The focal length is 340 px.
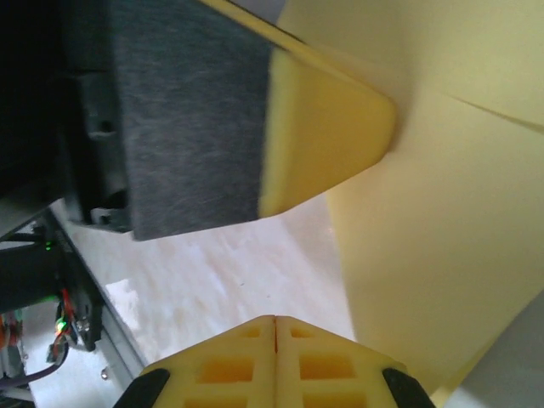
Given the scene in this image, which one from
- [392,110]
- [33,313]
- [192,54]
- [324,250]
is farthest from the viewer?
[33,313]

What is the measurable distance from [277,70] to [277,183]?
0.88 inches

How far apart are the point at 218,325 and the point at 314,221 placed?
86 mm

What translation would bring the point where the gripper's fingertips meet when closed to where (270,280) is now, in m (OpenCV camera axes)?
(-0.001, -0.006, 0.043)

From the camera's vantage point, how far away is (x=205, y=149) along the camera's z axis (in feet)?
0.226

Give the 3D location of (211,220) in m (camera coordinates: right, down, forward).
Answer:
(-0.014, 0.003, 0.077)

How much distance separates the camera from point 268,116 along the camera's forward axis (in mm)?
64

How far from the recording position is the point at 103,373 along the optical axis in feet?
0.994

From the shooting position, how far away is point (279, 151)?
6.8 centimetres

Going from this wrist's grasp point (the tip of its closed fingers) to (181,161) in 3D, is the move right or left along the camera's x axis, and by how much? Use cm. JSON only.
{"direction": "left", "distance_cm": 2.0}

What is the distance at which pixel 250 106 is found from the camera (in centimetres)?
6.4

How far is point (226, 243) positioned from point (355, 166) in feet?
0.283

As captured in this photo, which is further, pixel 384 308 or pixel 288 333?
pixel 384 308

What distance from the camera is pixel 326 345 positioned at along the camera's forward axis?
73 millimetres

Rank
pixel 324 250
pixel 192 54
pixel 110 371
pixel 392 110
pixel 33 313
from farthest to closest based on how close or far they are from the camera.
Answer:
pixel 33 313
pixel 110 371
pixel 324 250
pixel 392 110
pixel 192 54

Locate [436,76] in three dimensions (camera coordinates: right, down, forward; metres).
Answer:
(0.041, -0.033, 0.083)

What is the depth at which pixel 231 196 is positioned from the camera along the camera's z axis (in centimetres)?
7.4

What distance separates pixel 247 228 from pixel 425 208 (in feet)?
0.243

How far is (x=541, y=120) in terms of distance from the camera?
0.228ft

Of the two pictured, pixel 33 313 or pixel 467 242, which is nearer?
pixel 467 242

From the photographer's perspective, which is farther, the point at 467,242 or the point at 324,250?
the point at 324,250

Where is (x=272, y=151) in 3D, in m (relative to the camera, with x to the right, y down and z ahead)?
(0.000, -0.011, 0.068)

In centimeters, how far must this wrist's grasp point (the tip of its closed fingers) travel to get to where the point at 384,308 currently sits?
3.5

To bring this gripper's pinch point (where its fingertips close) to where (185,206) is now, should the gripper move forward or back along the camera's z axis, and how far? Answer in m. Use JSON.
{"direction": "back", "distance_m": 0.017}

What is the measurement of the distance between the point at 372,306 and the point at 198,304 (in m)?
0.106

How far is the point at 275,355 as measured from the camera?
6.9 centimetres

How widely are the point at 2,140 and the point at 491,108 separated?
0.105m
